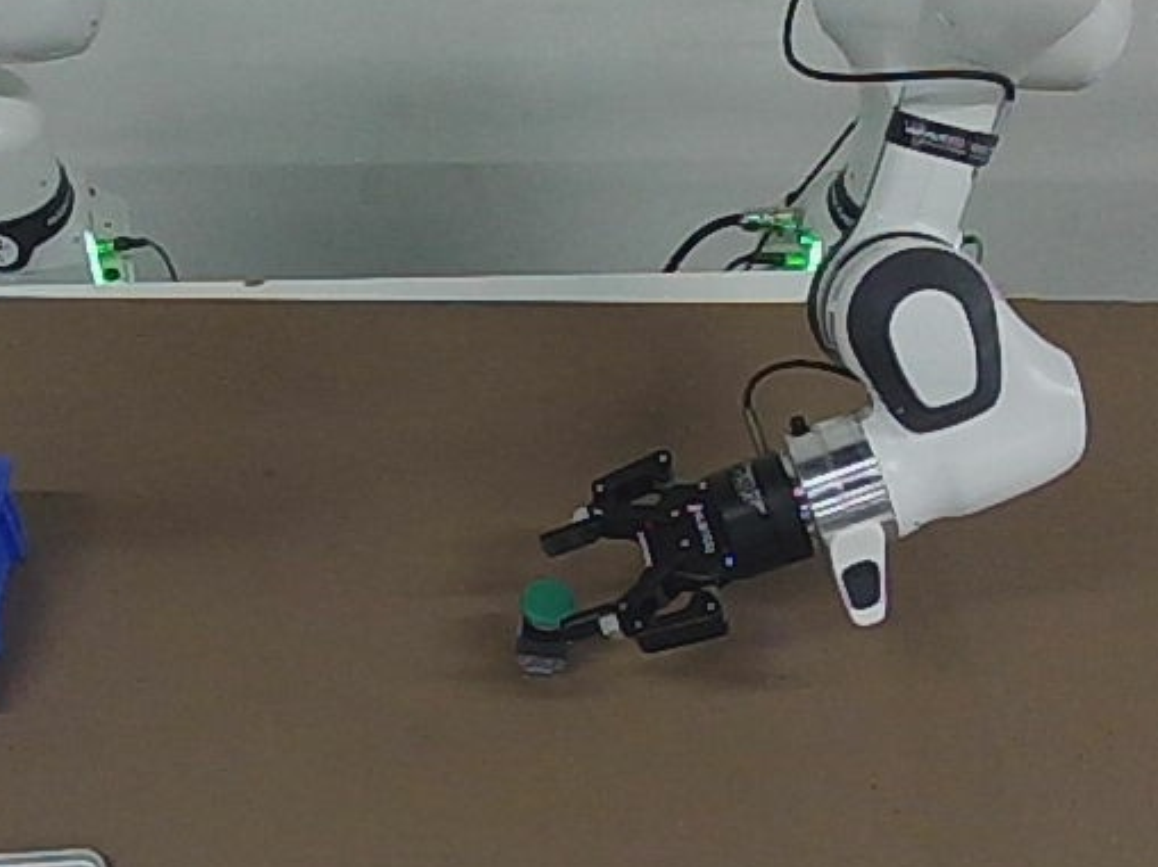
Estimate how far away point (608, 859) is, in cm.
94.0
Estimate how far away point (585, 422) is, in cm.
116.7
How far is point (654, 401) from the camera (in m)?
1.18
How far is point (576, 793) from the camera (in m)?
0.97
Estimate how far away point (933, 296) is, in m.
0.82
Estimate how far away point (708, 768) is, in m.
0.98
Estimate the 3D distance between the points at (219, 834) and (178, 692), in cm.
11.7
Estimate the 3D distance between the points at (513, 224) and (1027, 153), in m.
0.71
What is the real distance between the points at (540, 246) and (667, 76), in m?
0.32
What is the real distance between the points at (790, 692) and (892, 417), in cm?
24.3
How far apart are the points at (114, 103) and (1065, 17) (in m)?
1.28
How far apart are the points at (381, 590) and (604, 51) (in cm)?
100.1
